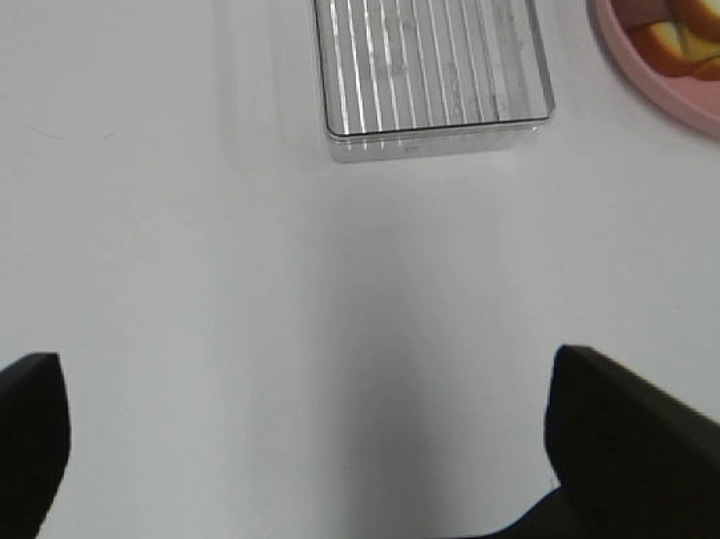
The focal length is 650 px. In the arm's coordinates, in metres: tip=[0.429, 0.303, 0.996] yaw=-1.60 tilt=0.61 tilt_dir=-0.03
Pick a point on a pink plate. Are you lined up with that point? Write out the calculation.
Pink plate: at (703, 105)
Spot straight below the gripper: (296, 389)
Error right in the image ≈ 0.258 m
Error up in the image ≈ 0.179 m
Image right, in the arm's axes = (cos(yaw), sin(yaw)) = (cos(-1.60), sin(-1.60)) = (-0.029, -1.000)
Image up, in the arm's axes = (-sin(yaw), cos(yaw)) = (1.000, -0.029)
Move = error right × image right + error up × image up = 0.258 × (-0.029, -1.000) + 0.179 × (1.000, -0.029) = (0.172, -0.263) m
Target = tip + move = (0.429, 0.303) + (0.172, -0.263) = (0.601, 0.040) m
Length of the move = √(0.172² + (-0.263)²) = 0.314 m
Lined up (within 0.02 m)? 0.314 ≥ 0.02, so no
